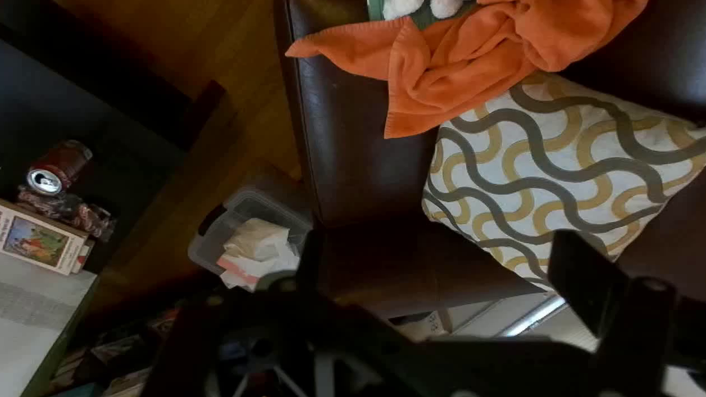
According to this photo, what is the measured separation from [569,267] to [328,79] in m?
0.714

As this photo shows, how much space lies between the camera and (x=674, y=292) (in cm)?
11.2

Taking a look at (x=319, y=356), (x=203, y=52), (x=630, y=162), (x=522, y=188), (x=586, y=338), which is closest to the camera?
(x=319, y=356)

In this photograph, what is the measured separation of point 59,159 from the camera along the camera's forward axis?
0.771 meters

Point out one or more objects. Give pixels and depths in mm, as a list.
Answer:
- orange cloth (455, 74): 719 mm

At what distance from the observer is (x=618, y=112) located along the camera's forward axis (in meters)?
0.660

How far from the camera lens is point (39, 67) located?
0.756m

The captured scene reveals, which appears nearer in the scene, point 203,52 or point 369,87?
point 369,87

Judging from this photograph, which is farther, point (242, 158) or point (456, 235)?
point (242, 158)

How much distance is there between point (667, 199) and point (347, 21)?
61.9 cm

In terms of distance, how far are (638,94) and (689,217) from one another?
0.725 feet

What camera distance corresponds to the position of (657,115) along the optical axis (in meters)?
0.642

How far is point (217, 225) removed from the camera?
1.186 meters

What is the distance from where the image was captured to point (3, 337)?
0.855 metres

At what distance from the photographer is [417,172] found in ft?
3.045

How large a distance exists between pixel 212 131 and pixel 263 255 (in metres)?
0.460

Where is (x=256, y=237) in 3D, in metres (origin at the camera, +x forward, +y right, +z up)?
(1.138, -0.266, -0.108)

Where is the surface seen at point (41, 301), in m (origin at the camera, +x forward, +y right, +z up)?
(0.939, -0.704, -0.232)
